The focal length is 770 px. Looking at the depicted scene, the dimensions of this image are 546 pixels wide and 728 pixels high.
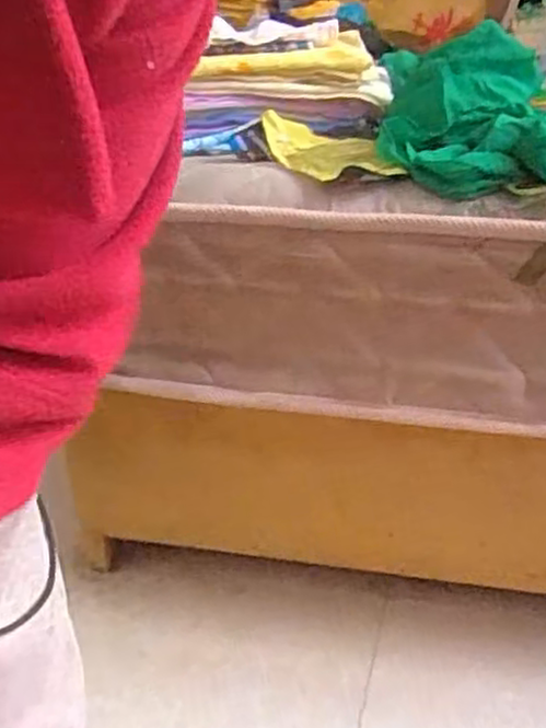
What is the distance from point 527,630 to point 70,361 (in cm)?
87.4

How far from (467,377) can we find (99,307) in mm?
462

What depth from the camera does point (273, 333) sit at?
76.7 cm

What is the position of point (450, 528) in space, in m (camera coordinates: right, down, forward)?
(0.218, 0.201, 0.937)

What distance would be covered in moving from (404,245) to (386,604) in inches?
21.81

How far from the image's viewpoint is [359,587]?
3.470 feet

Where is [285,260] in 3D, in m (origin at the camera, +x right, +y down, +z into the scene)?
(0.012, -0.097, 0.711)

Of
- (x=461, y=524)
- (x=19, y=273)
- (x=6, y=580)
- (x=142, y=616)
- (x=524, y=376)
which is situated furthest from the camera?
(x=142, y=616)

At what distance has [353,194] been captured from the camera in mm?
697

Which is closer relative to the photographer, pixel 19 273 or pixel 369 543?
pixel 19 273

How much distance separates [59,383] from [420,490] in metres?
0.677

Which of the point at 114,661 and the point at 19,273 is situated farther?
the point at 114,661

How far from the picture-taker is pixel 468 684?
910 millimetres

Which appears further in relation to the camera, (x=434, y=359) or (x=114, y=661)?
(x=114, y=661)

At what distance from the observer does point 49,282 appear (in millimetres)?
331

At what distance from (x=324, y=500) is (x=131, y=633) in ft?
0.964

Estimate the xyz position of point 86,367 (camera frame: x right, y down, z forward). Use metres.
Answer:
(-0.082, 0.001, 0.354)

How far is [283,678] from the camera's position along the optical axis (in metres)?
0.932

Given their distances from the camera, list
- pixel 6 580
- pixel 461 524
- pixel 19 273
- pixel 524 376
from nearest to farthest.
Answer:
pixel 19 273 < pixel 6 580 < pixel 524 376 < pixel 461 524

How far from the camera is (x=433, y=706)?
88.3 cm

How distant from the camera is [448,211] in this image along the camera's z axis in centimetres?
66.9

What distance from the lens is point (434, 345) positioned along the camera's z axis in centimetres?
73.3

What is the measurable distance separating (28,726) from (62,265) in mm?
512
